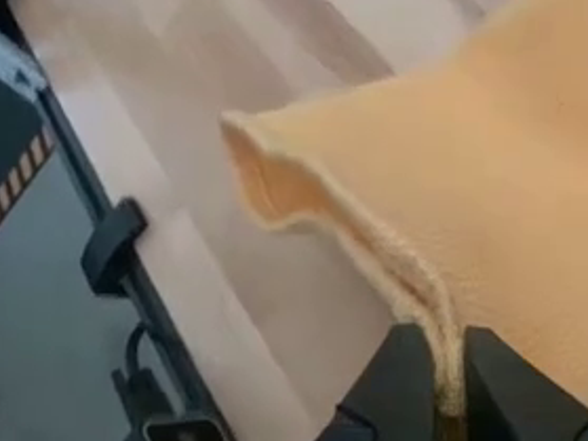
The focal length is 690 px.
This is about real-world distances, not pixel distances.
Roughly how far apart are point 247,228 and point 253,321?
4.9 cm

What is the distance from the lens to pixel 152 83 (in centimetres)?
44.2

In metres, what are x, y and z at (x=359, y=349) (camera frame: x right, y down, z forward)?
(0.031, 0.059, 0.310)

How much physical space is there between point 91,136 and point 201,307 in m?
0.159

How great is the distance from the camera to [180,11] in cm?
43.9

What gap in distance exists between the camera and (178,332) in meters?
0.387

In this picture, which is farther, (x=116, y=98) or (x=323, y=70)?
(x=116, y=98)

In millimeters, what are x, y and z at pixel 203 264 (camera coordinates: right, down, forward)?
(-48, 25, 385)

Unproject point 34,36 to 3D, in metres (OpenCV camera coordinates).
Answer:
(-0.189, -0.136, 0.539)

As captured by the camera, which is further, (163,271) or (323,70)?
(163,271)

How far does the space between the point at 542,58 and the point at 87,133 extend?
1.069 ft

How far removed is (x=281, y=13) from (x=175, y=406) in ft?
0.721

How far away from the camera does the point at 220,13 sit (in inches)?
16.31

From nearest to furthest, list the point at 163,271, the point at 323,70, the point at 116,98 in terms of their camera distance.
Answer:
1. the point at 323,70
2. the point at 163,271
3. the point at 116,98

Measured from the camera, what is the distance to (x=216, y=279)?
1.236 ft

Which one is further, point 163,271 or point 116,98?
point 116,98

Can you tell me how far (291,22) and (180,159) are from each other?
0.339ft

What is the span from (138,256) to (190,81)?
10.8 cm

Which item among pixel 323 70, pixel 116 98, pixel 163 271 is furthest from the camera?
pixel 116 98

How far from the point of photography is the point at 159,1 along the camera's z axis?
1.486ft

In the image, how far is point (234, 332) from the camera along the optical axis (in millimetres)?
361

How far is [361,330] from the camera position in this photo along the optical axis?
0.312 meters

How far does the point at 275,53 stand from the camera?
14.93 inches
